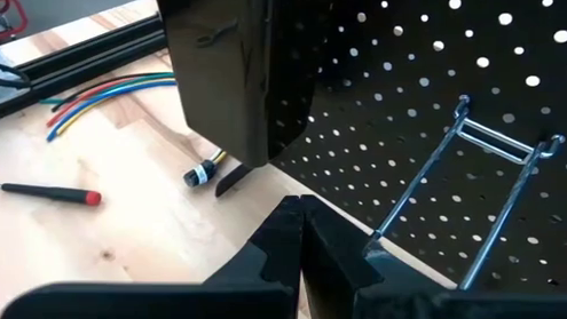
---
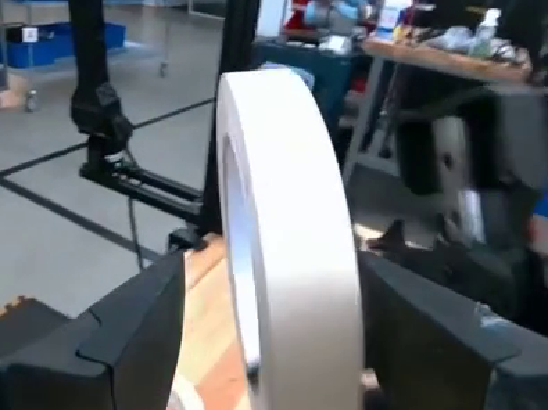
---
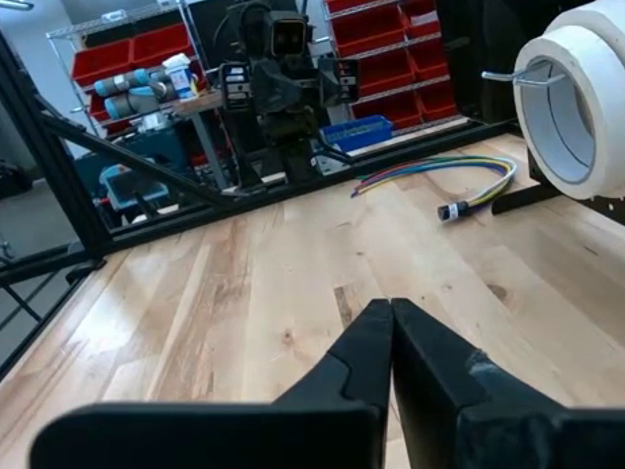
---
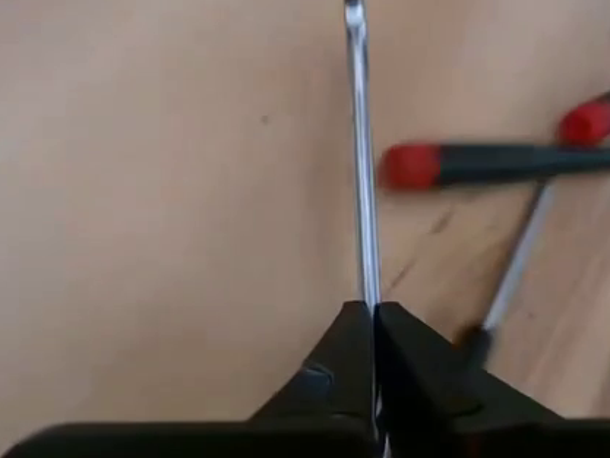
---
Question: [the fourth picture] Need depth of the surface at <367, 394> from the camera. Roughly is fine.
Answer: 6 centimetres

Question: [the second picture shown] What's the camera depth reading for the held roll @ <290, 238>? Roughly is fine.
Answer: 9 centimetres

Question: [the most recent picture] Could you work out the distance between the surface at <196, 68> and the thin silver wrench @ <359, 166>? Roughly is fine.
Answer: 5 centimetres

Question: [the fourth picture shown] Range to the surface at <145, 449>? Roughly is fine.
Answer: 4 centimetres

